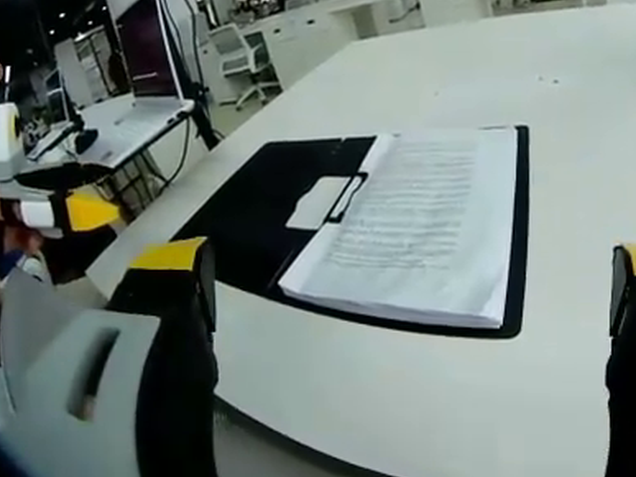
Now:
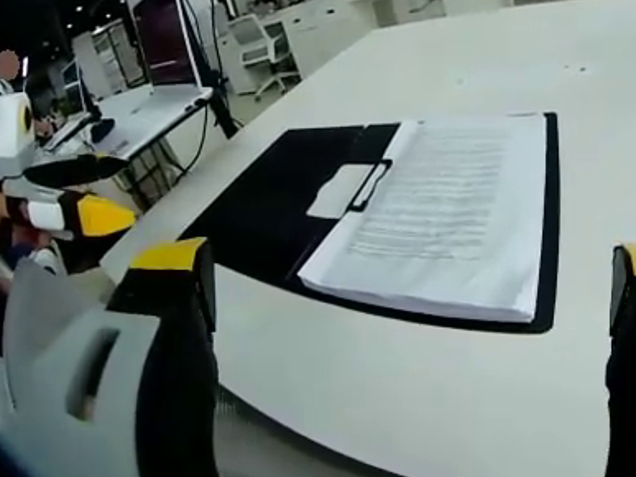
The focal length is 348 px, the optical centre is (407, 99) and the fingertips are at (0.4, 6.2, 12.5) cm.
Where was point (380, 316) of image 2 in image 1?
[357, 323]
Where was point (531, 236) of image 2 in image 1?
[500, 245]
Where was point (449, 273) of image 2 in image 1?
[422, 282]
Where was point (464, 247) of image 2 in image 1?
[436, 257]
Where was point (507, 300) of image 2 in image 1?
[477, 307]
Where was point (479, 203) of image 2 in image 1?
[450, 214]
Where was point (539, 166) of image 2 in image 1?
[510, 178]
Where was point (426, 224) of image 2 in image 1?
[400, 235]
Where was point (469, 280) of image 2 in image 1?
[441, 288]
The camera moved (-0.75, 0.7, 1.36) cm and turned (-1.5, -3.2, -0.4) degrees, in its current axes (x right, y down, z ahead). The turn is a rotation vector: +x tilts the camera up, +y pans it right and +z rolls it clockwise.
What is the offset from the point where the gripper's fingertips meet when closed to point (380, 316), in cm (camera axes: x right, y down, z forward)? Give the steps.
Same point in image 1: (357, 323)
Lens distortion: too large to triangulate
Depth ≈ 24.9 cm
Right of the camera ≈ -2.2 cm
Down from the camera ≈ 18.1 cm
From the fingertips = (right, down, depth) - fingertips = (-2.2, 18.1, 24.9) - (0.4, 6.2, 12.5) = (-2.6, 11.9, 12.4) cm
If I closed now, would that point be between the fingertips? no
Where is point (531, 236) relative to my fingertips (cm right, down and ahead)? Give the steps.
Same point in image 1: (500, 245)
Lens distortion: too large to triangulate
Depth ≈ 26.9 cm
Right of the camera ≈ 10.7 cm
Down from the camera ≈ 11.7 cm
From the fingertips = (right, down, depth) - fingertips = (10.7, 11.7, 26.9) - (0.4, 6.2, 12.5) = (10.3, 5.5, 14.4) cm
If I closed now, would that point be between the fingertips? no
